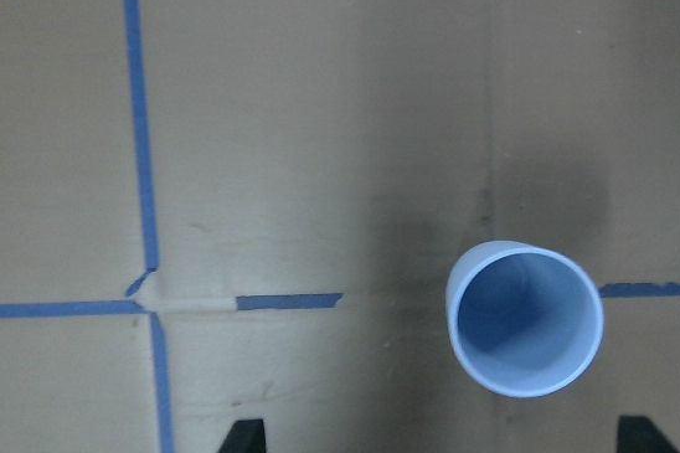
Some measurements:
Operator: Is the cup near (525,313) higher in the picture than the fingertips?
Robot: Yes
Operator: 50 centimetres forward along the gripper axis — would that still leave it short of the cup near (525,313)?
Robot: No
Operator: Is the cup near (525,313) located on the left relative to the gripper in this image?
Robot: No
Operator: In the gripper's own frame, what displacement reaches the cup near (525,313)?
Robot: 7.2 centimetres to the right, 3.2 centimetres down and 22.7 centimetres forward
